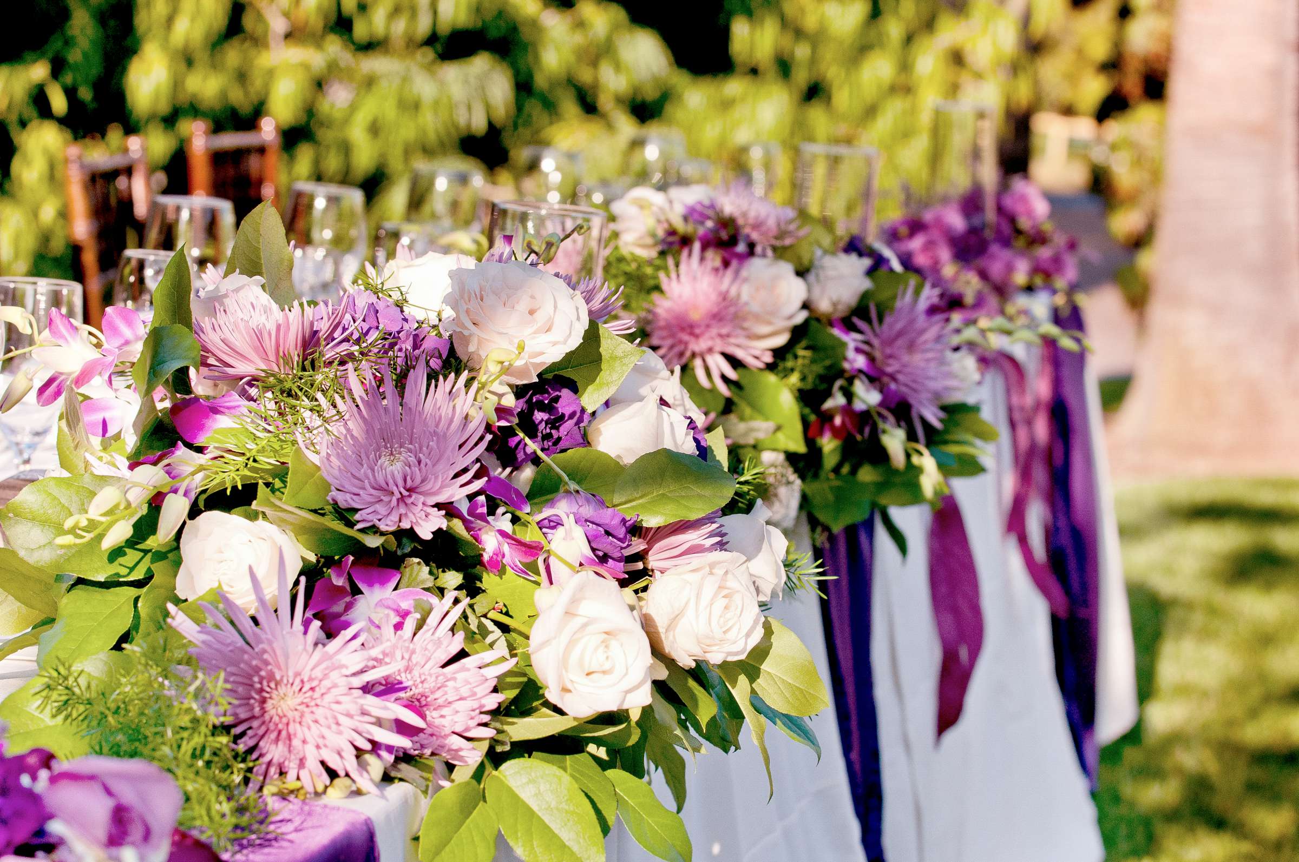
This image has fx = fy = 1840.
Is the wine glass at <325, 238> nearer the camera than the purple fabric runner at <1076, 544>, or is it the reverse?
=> the wine glass
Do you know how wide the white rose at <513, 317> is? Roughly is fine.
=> roughly 7 centimetres
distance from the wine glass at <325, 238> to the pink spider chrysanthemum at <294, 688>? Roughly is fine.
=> roughly 90 centimetres
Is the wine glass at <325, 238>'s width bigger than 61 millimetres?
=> yes
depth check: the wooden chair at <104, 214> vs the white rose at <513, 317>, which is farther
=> the wooden chair
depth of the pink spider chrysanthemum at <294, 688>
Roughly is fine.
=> roughly 97 centimetres
